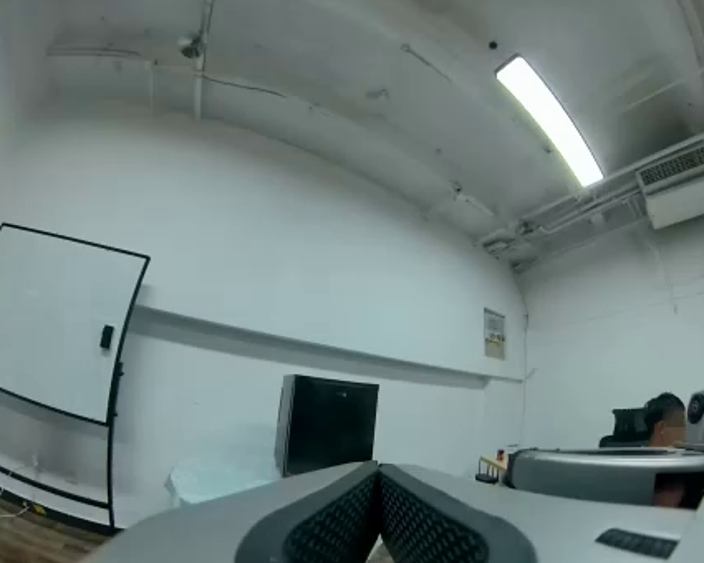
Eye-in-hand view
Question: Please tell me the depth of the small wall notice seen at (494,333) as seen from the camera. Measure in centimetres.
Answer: 243.9 cm.

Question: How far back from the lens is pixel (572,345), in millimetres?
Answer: 2106 mm.

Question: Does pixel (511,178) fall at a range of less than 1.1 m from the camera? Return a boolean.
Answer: False

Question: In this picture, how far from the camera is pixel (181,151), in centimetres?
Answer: 167.2 cm.

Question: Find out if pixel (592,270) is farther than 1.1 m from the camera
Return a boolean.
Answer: True

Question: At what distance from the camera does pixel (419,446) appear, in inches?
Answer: 68.5 in.

